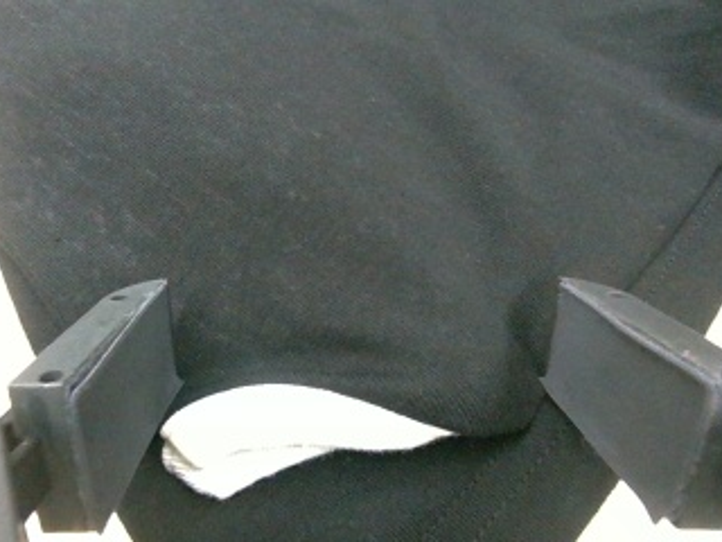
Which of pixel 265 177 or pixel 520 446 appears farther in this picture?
pixel 265 177

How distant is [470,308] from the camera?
4.88 inches

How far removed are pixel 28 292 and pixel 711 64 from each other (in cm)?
24.0

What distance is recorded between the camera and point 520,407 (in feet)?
0.352

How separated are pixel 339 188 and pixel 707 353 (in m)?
0.096

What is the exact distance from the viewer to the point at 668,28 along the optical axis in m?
0.200

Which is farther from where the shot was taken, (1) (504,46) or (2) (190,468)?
(1) (504,46)

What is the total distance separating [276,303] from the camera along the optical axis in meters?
0.120

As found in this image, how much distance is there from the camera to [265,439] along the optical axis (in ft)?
0.315

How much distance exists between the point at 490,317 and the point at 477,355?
14 mm

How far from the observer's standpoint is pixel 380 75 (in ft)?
0.573

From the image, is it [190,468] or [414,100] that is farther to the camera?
[414,100]

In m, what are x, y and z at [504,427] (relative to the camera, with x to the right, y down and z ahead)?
(0.029, 0.033, 0.104)

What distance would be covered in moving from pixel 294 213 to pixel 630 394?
0.090 meters

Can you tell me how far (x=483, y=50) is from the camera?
0.187 meters

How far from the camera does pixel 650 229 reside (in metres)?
0.148

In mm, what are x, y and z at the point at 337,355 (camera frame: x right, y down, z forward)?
(-6, 20, 113)
